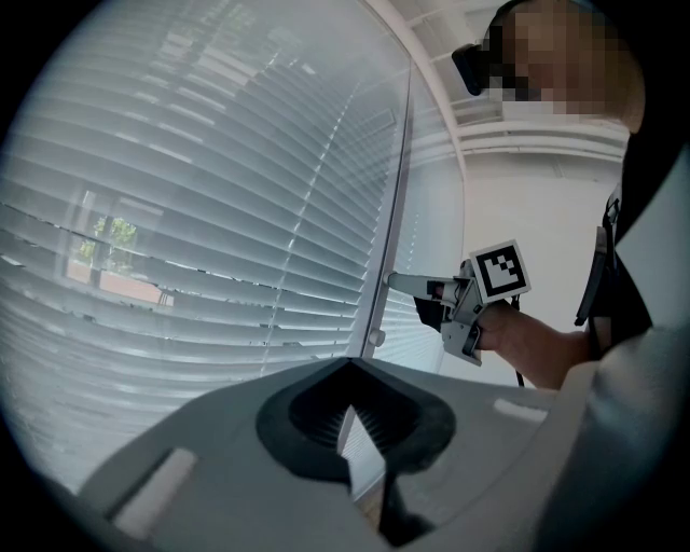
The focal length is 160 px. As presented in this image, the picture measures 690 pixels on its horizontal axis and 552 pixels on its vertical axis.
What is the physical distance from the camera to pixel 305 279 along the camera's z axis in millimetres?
213

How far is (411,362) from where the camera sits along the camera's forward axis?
55.9 centimetres

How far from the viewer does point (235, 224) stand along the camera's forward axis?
0.14m

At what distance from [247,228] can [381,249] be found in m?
0.22

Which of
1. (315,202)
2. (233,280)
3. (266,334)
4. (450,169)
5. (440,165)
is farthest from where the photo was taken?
(450,169)

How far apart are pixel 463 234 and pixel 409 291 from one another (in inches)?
51.38

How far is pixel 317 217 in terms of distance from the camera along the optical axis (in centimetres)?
21.5

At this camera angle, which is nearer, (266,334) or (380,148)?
(266,334)

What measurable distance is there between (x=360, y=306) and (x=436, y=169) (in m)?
0.72

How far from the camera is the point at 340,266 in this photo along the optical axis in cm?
25.2

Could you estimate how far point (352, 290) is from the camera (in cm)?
27.6

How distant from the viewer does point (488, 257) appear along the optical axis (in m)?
0.15

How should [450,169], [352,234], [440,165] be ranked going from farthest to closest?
[450,169] → [440,165] → [352,234]

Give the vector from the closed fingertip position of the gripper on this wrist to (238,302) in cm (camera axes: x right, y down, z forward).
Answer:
(-12.4, -2.6, 4.5)

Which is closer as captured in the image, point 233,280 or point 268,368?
point 233,280

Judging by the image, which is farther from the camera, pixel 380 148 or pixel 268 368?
pixel 380 148

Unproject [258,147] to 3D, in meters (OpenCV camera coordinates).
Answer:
(-0.102, -0.149, 0.144)

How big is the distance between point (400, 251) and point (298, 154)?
308 millimetres

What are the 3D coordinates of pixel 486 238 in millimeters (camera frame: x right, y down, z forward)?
(1163, -314, 1097)

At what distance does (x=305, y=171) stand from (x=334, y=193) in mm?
54

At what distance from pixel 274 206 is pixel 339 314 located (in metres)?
0.18

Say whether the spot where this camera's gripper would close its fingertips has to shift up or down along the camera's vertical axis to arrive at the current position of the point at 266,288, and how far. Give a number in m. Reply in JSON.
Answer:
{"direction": "up", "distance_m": 0.040}

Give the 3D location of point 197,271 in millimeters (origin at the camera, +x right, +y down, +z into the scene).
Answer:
(-143, -5, 124)

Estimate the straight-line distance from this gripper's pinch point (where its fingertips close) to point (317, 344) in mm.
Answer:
145

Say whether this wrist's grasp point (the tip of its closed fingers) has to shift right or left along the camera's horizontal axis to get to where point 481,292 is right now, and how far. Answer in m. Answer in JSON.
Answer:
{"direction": "right", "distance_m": 0.144}

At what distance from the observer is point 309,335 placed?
224 mm

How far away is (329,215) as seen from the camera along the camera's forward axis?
22.8 centimetres
